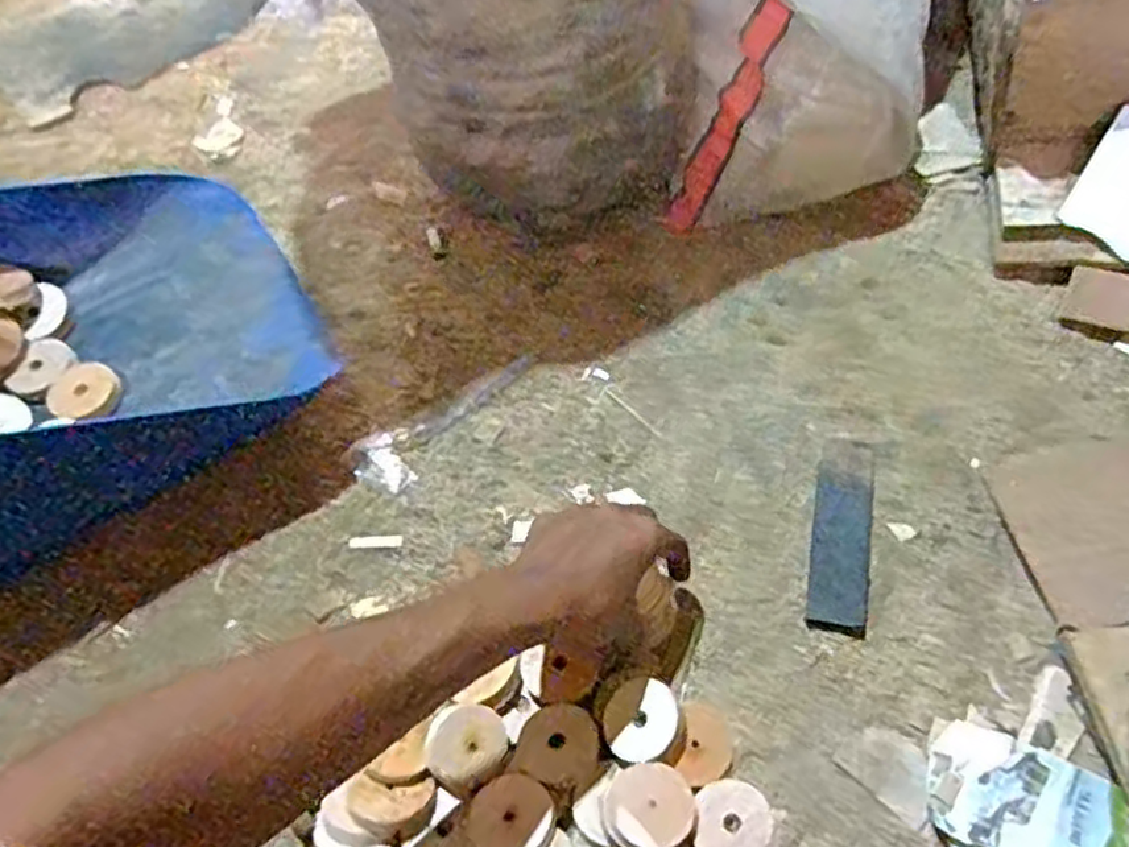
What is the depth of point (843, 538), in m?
0.641
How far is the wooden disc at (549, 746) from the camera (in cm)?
57.5
